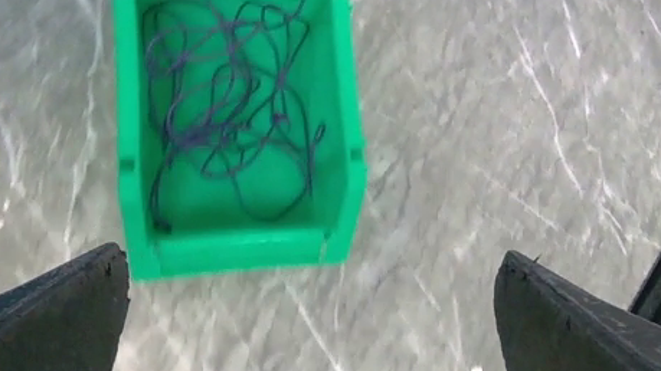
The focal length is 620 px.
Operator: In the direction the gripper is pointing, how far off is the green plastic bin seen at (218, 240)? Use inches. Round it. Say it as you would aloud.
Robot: Four inches.
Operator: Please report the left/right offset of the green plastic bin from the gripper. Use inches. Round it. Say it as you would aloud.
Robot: Two inches left.
